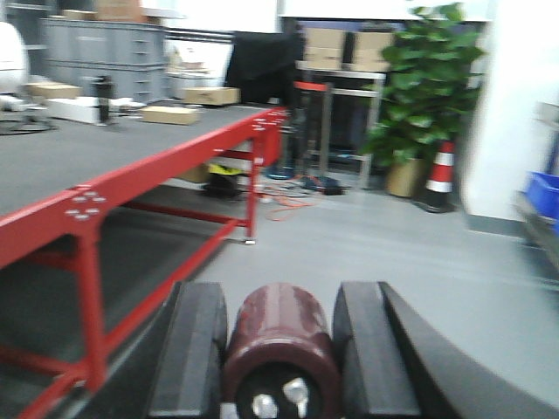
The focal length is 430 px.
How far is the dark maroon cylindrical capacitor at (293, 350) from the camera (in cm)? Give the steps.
Actual size ~ 2.3 cm
Edges: (228, 350), (332, 350)
Apparent size = 332 - 228 = 104 px
Depth = focal length * actual size / apparent size = 430 * 2.3 / 104 = 9.5 cm
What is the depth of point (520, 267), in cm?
251.9
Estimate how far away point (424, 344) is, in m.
0.083
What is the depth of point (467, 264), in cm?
253.3
